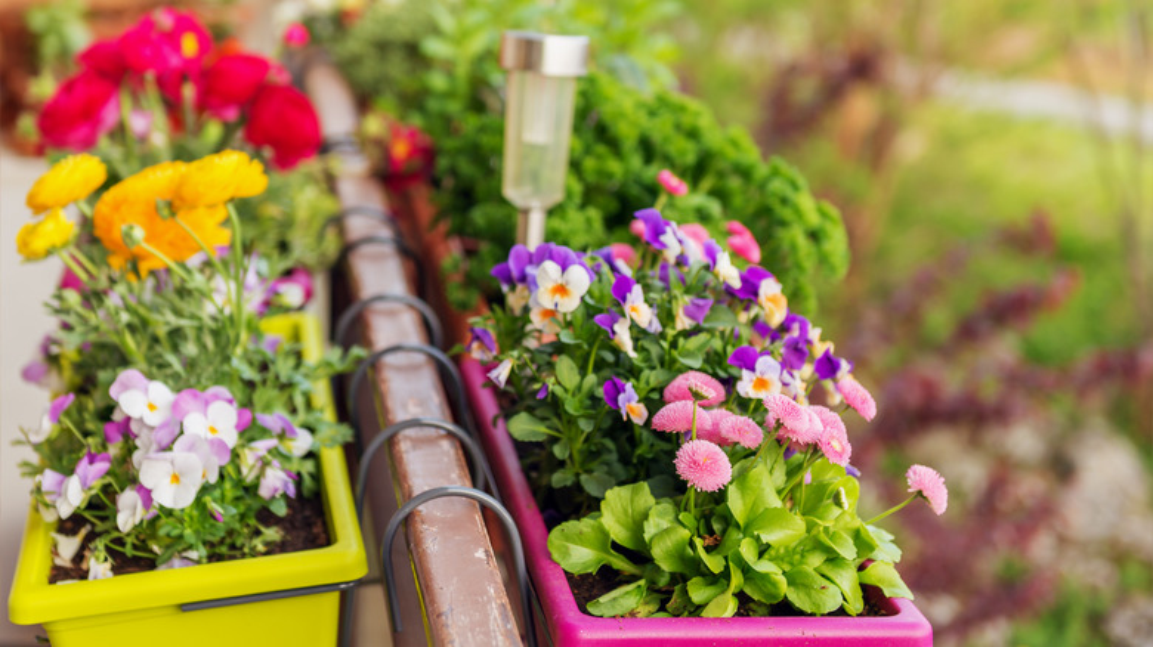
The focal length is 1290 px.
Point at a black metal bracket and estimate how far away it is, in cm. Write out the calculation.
Pixel: (268, 596)
Opposite edges: (181, 607), (359, 582)
Size in pixels = √((359 - 181)² + (607 - 582)²) = 180 px
Physical size ≈ 9.4 cm
Distance = focal length × physical size / size in pixels = 1290 × 9.4 / 180 = 67.4 cm
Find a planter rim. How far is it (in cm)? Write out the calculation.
Pixel: (216, 573)
Opposite edges: (18, 624), (346, 482)
Size in pixels = √((346 - 18)² + (624 - 482)²) = 357 px
Physical size ≈ 18.3 cm
Distance = focal length × physical size / size in pixels = 1290 × 18.3 / 357 = 66.1 cm
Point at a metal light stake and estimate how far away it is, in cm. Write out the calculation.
Pixel: (538, 123)
Opposite edges: (528, 247), (546, 34)
Size in pixels = √((546 - 528)² + (247 - 34)²) = 214 px
Physical size ≈ 13.7 cm
Distance = focal length × physical size / size in pixels = 1290 × 13.7 / 214 = 82.6 cm
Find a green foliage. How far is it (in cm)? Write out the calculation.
Pixel: (723, 559)
Opposite edges: (549, 547), (892, 565)
Size in pixels = √((892 - 549)² + (565 - 547)²) = 343 px
Physical size ≈ 16.9 cm
Distance = focal length × physical size / size in pixels = 1290 × 16.9 / 343 = 63.6 cm
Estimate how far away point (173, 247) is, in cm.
73.1
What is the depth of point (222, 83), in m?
0.970
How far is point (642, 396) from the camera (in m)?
0.682
